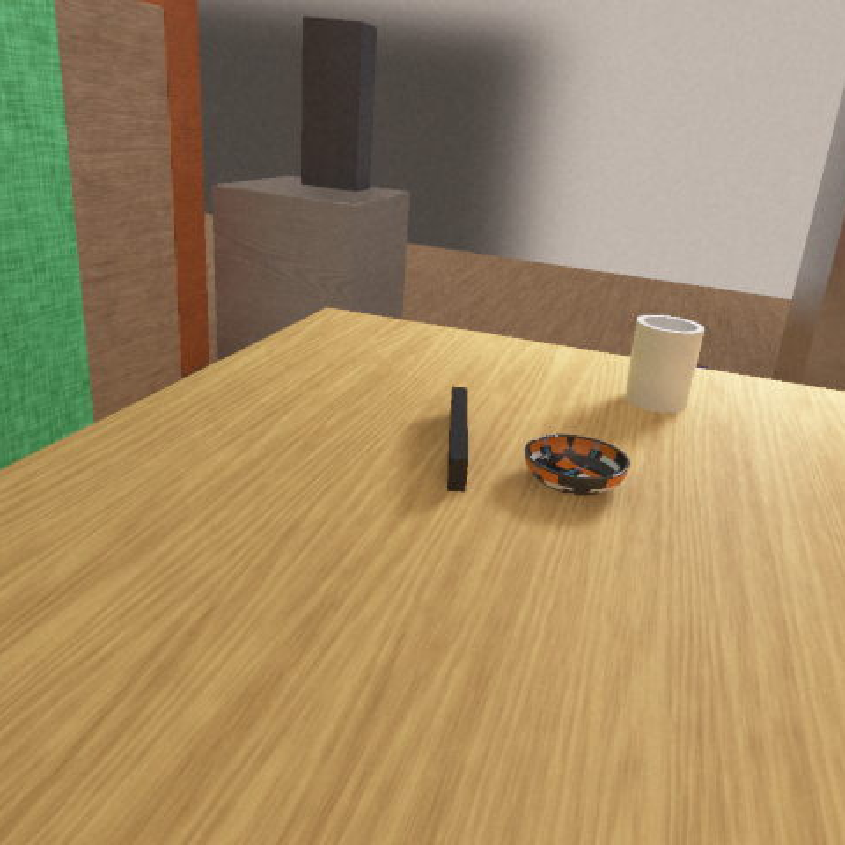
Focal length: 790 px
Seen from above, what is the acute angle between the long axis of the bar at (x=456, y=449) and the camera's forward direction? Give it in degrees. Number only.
1

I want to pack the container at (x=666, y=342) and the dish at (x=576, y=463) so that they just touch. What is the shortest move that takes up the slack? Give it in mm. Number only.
124

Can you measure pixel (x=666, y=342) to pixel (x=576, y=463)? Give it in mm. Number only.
147

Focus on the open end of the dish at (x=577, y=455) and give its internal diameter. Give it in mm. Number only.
60

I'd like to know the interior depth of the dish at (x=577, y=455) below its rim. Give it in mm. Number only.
15

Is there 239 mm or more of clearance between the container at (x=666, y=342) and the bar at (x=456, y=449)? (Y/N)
N

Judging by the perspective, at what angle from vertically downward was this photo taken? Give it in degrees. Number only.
68

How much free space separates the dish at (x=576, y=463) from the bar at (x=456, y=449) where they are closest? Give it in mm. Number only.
34

